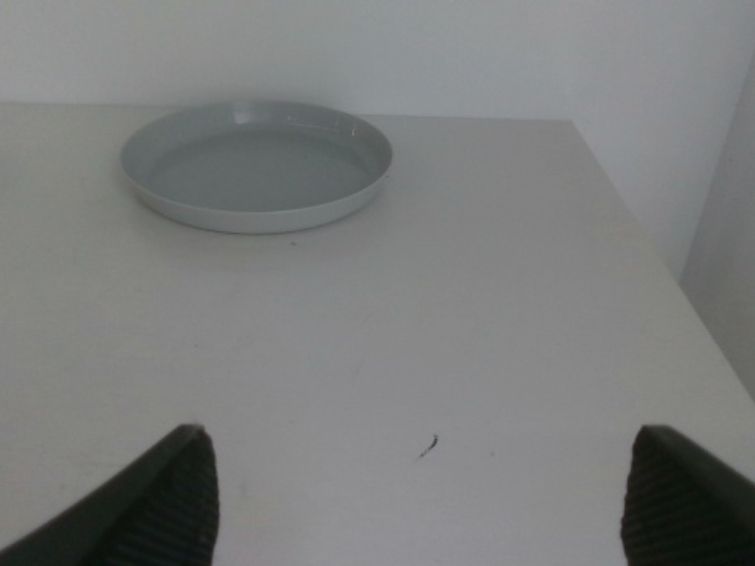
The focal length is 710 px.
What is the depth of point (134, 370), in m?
0.34
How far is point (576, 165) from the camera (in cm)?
55.4
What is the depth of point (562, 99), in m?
0.62
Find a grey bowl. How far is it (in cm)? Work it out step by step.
Pixel: (247, 167)
Edge pixels: (123, 167), (387, 167)
Span in the image = 387 - 123 = 264 px
Real span ≈ 18.1 cm
Depth = focal length · real span / span in the image = 710 · 18.1 / 264 = 48.7 cm
